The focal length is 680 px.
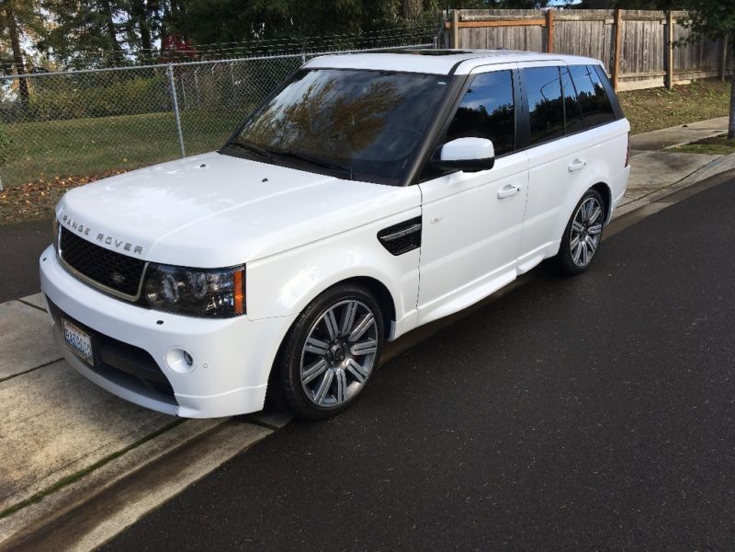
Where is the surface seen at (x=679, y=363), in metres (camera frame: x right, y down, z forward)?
(1.94, 0.55, 4.22)

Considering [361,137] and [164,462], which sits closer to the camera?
[164,462]

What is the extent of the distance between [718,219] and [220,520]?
260 inches

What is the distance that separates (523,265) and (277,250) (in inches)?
95.5

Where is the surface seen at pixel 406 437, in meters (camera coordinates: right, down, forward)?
(0.20, 0.83, 3.49)

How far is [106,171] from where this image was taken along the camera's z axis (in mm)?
10469

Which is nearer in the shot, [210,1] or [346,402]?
[346,402]

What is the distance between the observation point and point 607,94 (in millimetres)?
5816

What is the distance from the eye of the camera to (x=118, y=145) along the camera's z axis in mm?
13305

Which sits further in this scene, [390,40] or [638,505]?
[390,40]

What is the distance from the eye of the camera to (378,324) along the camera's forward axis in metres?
3.75

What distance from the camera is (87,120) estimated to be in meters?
14.4

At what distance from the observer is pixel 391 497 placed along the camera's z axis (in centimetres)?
303

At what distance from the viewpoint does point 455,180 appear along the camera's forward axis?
398 centimetres

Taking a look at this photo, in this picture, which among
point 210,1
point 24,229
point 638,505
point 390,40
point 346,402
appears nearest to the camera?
point 638,505

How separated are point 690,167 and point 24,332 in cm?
913

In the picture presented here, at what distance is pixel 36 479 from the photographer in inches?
124

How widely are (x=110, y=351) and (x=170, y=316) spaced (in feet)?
1.41

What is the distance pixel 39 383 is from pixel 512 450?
274 cm

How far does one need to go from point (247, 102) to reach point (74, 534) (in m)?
12.5

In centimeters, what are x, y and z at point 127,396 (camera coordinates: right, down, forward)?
(-117, 58, 329)

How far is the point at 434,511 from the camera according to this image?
2.94 meters

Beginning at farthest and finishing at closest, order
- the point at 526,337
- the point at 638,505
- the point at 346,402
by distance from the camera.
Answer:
the point at 526,337 → the point at 346,402 → the point at 638,505
